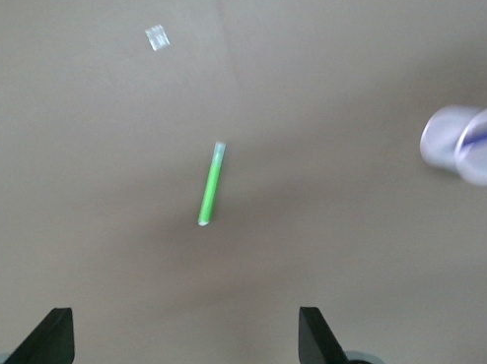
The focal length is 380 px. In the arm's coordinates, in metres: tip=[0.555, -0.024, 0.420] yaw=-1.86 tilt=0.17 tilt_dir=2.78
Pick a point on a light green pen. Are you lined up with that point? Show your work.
Light green pen: at (220, 148)
Where the gripper would land: (207, 140)
Gap right in the picture ≈ 0.020 m
Gap up in the picture ≈ -0.011 m
Picture right, in the arm's axes = (cos(yaw), sin(yaw)) = (cos(-1.86), sin(-1.86)) = (-0.285, -0.958)
Picture up, in the arm's axes = (-sin(yaw), cos(yaw)) = (0.958, -0.285)
Move = gap right · picture right + gap up · picture up = 0.020 · (-0.285, -0.958) + (-0.011) · (0.958, -0.285) = (-0.016, -0.016) m
New position = tip + move = (0.555, -0.024) + (-0.016, -0.016) = (0.539, -0.040) m
Distance to move = √((-0.016)² + (-0.016)²) = 0.023 m
Lined up (within 0.02 m)? 0.023 ≥ 0.02, so no
